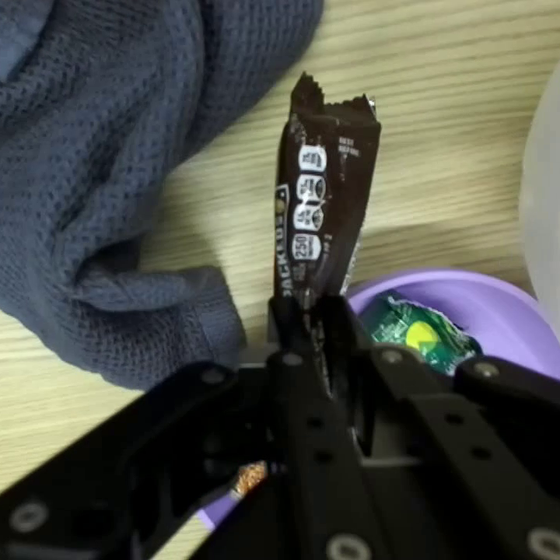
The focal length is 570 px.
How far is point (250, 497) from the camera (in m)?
0.09
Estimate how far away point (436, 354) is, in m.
0.25
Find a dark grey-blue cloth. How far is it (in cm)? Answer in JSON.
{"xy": [30, 106], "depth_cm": 22.4}
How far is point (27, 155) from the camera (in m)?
0.23
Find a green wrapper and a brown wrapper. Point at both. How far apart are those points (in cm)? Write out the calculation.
Green wrapper: at (400, 321), depth ≈ 24.9 cm
Brown wrapper: at (327, 152), depth ≈ 16.7 cm
Difference in the image plane ≈ 7.4 cm
Depth difference = 24.9 − 16.7 = 8.2 cm
Distance = √(difference in the image plane² + depth difference²) = √(7.4² + 8.2²) = 11.0 cm
